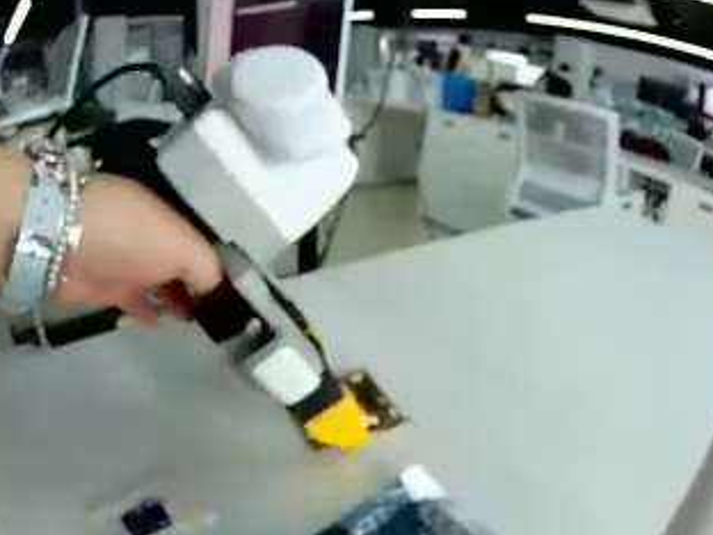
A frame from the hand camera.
The segment joining pixel (359, 488) and the gold sachet at (373, 389) has a length of 88 mm.
The segment joining pixel (391, 113) and pixel (60, 264) has a length of 3665 mm.
The segment joining pixel (371, 373) and pixel (119, 216) has a length of 214 mm.
The segment joining pixel (513, 433) and pixel (407, 184) has a length of 3798 mm.
From the look of it, pixel (119, 216) is 168 mm from the camera.
Pixel (359, 488) is at a depth of 234 mm.
